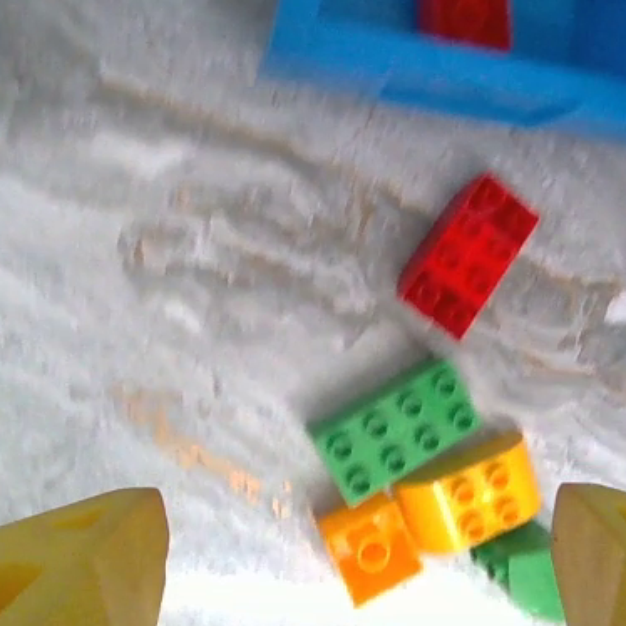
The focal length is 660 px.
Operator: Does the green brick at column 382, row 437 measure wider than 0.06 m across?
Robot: no
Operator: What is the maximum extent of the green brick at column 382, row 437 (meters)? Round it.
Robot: roughly 0.06 m
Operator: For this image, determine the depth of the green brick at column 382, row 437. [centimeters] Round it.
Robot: roughly 26 cm
